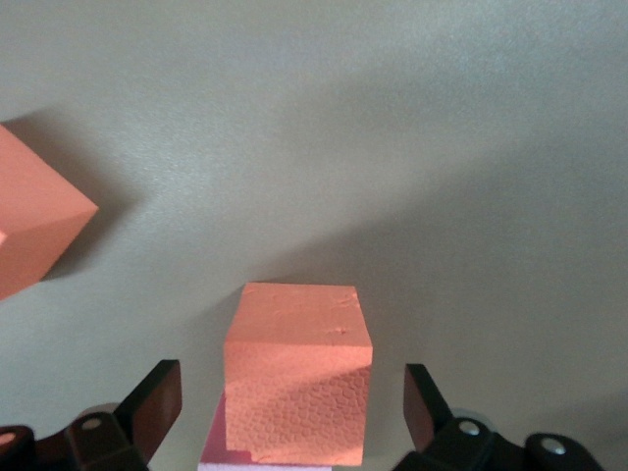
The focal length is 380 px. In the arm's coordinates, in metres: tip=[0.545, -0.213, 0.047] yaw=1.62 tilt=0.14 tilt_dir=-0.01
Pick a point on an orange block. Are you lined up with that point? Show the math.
Orange block: pixel (297, 343)
Where the gripper would land: (293, 383)
Error right in the image ≈ 0.004 m
Error up in the image ≈ 0.024 m
Image right, in the arm's axes = (cos(yaw), sin(yaw)) = (cos(1.62), sin(1.62)) = (-0.049, 0.999)
Image up, in the arm's axes = (-sin(yaw), cos(yaw)) = (-0.999, -0.049)
Move = error right · image right + error up · image up = 0.004 · (-0.049, 0.999) + 0.024 · (-0.999, -0.049) = (-0.024, 0.003) m
Target = tip + move = (0.545, -0.213) + (-0.024, 0.003) = (0.521, -0.210) m
Length of the move = √((-0.024)² + 0.003²) = 0.024 m
Lined up (within 0.02 m)? 0.024 ≥ 0.02, so no
